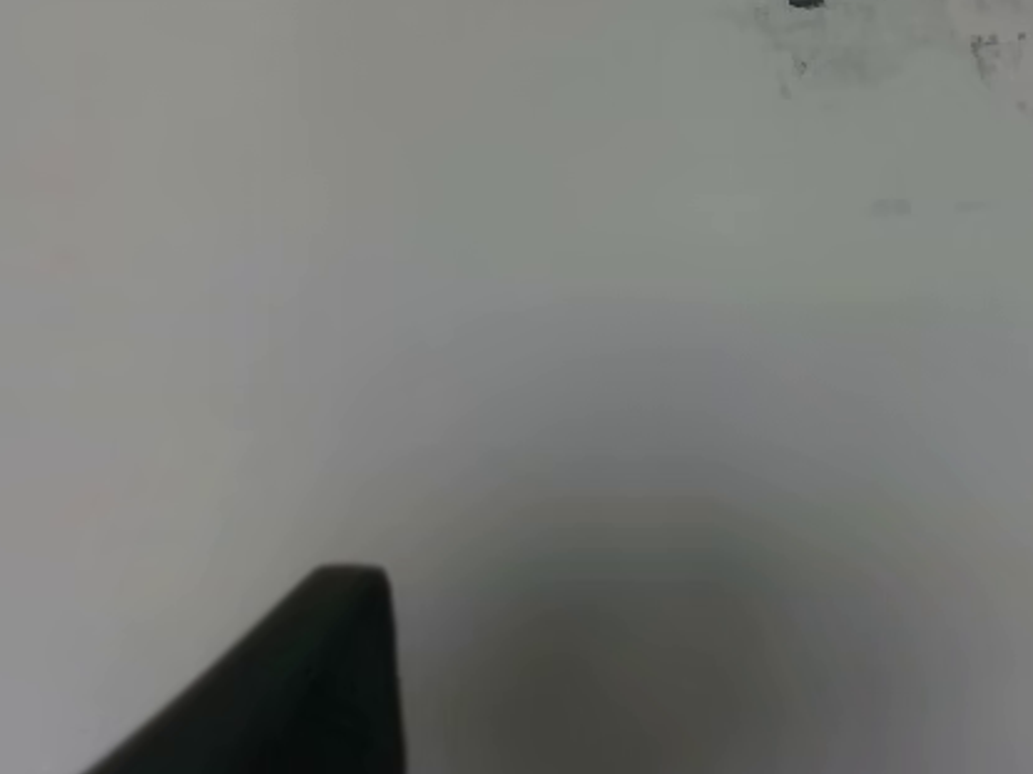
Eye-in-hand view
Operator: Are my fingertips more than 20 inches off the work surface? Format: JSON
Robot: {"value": false}
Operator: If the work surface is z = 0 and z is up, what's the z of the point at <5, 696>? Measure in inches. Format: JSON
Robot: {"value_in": 0.0}
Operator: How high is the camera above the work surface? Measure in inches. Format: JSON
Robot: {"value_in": 13.0}
